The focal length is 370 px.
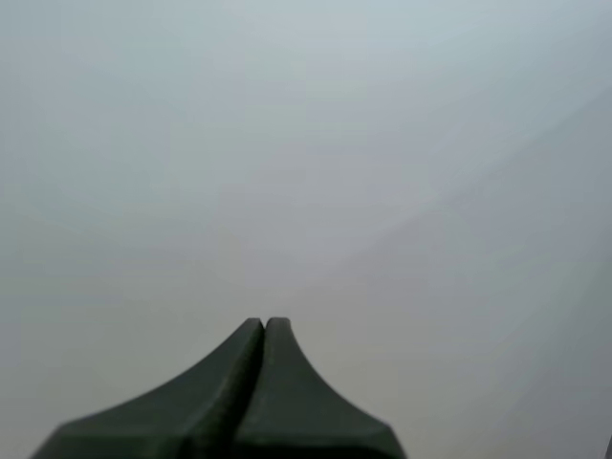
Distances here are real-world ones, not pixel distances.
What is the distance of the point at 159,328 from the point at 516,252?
1.165ft

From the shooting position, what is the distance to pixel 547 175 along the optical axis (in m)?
0.34

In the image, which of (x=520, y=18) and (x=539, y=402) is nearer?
(x=520, y=18)

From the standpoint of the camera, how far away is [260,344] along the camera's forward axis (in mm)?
101

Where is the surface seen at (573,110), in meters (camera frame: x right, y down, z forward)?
(0.241, -0.112, 0.333)

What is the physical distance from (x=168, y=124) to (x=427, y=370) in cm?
34.7

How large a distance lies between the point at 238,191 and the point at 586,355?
40.8 cm

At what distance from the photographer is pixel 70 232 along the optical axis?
32.2 centimetres

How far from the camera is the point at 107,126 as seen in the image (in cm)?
30.3

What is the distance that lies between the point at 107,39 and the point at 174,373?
0.996ft

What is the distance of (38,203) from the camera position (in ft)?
1.03

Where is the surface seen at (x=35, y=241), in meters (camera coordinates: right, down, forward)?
(-0.239, 0.007, 0.322)

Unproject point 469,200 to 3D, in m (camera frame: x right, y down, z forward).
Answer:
(0.151, -0.031, 0.345)

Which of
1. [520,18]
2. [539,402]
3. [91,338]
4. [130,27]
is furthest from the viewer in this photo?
[539,402]

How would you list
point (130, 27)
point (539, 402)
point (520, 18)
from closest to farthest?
point (130, 27)
point (520, 18)
point (539, 402)

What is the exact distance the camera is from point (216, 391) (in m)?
0.07

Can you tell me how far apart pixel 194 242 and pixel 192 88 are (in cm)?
13.1

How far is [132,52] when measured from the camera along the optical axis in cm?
29.3

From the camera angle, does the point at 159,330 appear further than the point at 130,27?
Yes

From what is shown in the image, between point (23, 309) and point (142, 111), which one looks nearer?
point (142, 111)

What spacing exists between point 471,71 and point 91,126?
0.33 m

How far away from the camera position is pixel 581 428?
16.72 inches

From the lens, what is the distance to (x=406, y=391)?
394mm
